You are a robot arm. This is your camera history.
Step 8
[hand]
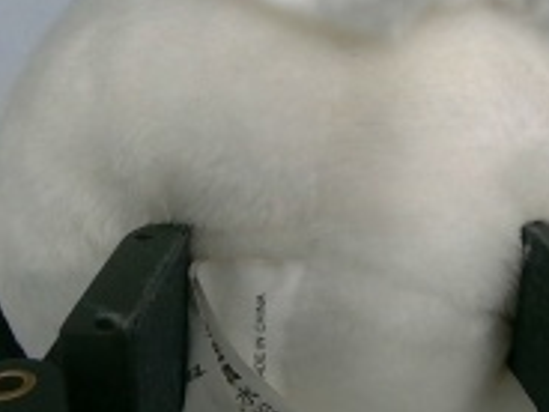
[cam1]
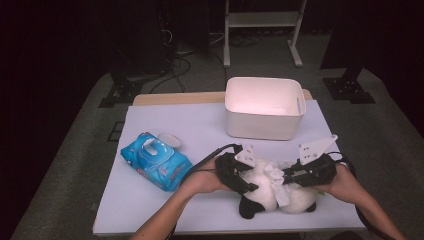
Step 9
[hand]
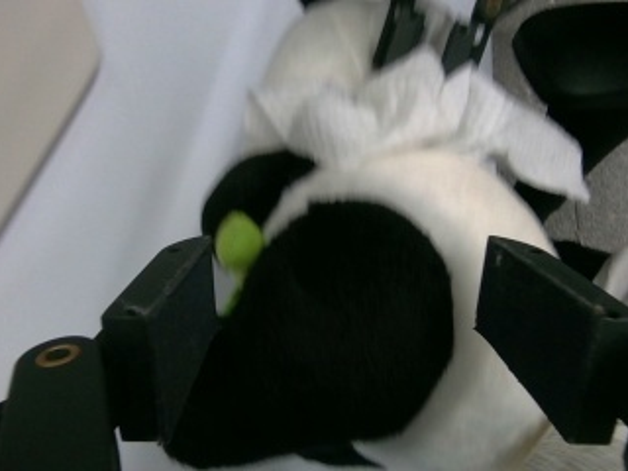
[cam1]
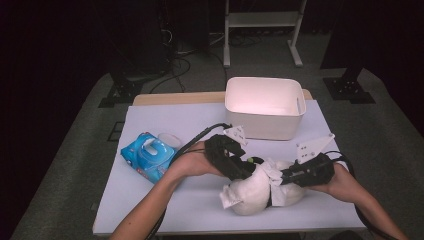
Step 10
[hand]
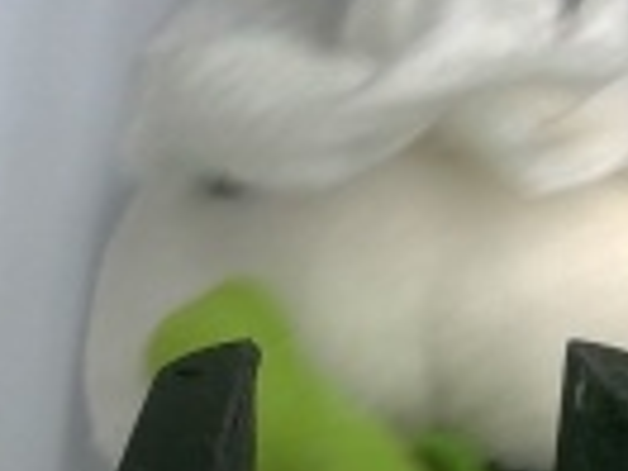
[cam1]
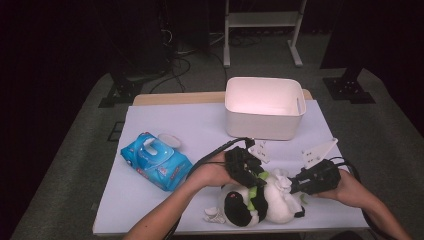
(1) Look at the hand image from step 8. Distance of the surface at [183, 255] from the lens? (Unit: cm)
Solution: 9.4
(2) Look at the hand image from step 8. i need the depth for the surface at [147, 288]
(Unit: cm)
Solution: 7.9
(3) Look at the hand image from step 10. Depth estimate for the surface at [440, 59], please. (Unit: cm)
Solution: 12.1
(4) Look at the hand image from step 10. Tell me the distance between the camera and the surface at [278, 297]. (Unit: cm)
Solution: 13.8
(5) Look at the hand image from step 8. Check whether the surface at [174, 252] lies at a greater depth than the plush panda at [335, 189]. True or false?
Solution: False
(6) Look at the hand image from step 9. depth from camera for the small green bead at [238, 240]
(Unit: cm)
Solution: 13.6
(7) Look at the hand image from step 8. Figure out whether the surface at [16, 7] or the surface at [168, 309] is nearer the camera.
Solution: surface at [168, 309]
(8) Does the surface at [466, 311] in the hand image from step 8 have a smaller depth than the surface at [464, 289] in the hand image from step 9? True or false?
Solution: True
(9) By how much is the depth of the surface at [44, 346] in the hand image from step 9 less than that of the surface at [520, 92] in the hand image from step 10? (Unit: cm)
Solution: 6.1
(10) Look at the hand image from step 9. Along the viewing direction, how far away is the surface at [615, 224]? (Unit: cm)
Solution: 110.1
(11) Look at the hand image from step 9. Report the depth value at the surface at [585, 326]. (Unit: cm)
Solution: 6.9
